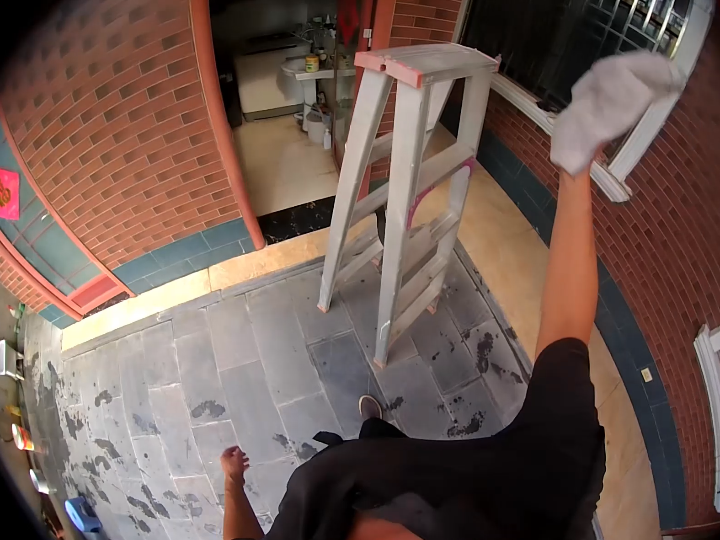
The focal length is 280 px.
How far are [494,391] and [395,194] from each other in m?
1.398

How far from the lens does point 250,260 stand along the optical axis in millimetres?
1790

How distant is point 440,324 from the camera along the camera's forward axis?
163.1 cm

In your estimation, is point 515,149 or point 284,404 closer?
point 284,404

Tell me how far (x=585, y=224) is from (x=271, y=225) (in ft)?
6.163

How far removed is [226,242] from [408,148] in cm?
149.7

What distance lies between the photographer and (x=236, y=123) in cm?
252.8

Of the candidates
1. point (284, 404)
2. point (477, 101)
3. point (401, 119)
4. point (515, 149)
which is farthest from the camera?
point (515, 149)

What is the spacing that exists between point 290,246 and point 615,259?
2.289 meters

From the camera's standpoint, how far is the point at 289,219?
1924 millimetres

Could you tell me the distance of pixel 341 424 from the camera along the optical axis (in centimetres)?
134.1

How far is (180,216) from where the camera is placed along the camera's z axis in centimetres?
132.2

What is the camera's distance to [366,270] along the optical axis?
1.740 metres

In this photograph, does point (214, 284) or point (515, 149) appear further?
point (515, 149)

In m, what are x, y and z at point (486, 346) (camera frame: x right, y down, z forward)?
(0.786, 0.486, 1.586)

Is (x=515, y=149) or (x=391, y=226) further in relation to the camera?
(x=515, y=149)

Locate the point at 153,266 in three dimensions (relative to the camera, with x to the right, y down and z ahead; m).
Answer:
(-1.391, -0.019, 1.504)

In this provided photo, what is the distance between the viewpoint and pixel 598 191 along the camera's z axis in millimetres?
1281

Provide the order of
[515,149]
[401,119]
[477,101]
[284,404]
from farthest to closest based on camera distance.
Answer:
[515,149]
[284,404]
[477,101]
[401,119]

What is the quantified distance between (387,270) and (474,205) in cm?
149.6

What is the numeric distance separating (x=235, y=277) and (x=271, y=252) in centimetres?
29.9

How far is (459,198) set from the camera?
0.930 m

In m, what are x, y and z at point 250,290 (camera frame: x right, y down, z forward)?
(-0.712, 0.131, 1.718)
